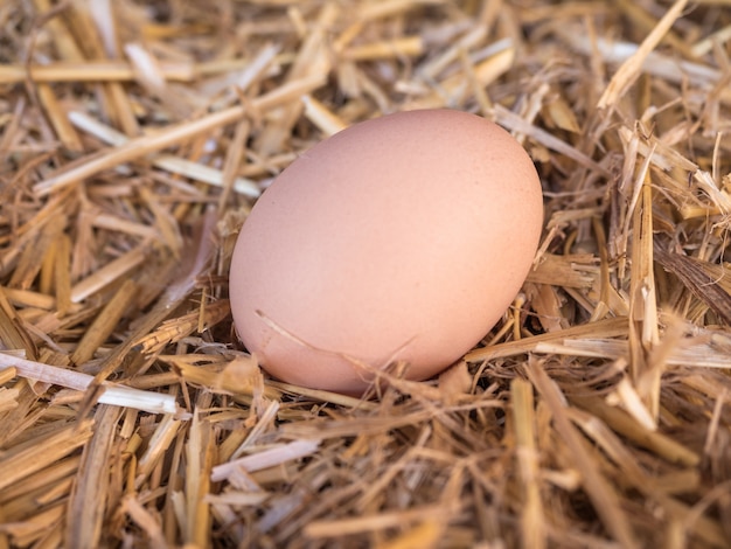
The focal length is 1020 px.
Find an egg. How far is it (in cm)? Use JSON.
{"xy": [385, 250], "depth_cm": 16.1}
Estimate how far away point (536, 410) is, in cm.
15.9
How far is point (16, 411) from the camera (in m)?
0.173
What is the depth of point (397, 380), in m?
0.163
